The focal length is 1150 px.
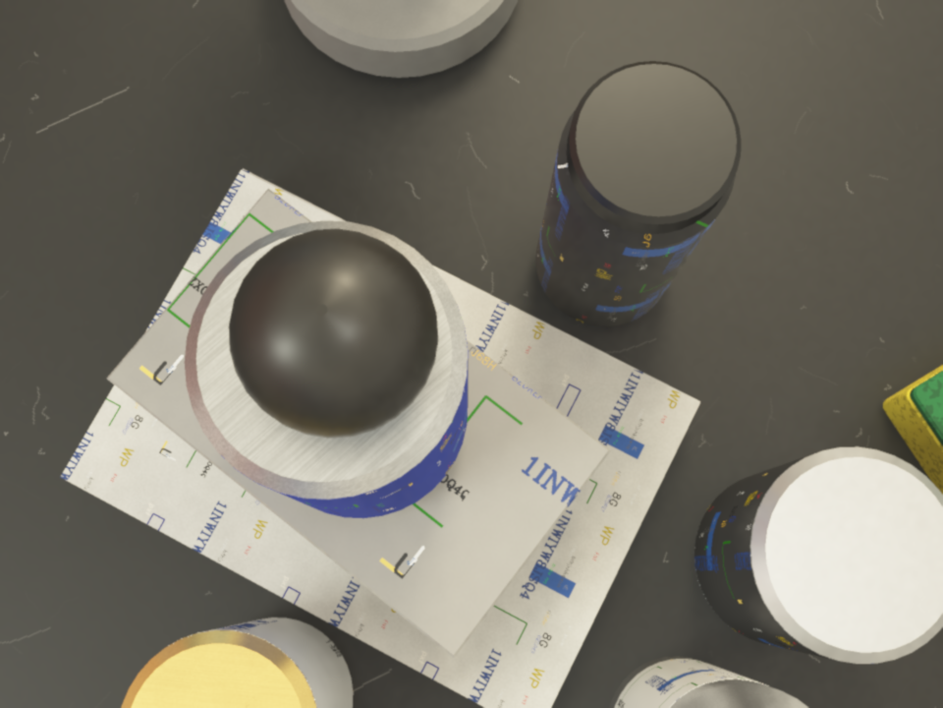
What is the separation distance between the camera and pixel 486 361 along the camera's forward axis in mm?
409

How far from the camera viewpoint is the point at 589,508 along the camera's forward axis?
47.5 centimetres

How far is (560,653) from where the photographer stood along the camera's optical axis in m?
0.464

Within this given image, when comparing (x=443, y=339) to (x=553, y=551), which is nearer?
(x=443, y=339)

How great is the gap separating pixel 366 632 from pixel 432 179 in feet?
0.679

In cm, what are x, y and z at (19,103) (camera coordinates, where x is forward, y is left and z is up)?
(54.1, 21.2, 11.7)

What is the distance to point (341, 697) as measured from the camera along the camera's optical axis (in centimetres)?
44.5

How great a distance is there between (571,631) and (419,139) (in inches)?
9.20

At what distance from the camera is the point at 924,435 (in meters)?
0.489

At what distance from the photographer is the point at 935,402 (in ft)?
1.567

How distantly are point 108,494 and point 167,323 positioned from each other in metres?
0.103

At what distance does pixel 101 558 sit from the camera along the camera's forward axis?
0.502 metres

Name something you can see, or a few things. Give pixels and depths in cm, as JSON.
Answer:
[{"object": "ball", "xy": [333, 332], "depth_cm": 24.8}, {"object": "can", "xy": [828, 556], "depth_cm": 39.5}]

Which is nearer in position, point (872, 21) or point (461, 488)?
point (461, 488)

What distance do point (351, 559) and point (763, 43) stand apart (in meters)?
0.321

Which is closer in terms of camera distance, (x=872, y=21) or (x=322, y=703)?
(x=322, y=703)

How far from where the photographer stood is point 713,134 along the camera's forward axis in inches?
14.87

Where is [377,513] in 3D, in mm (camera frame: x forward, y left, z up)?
(378, 31, -52)
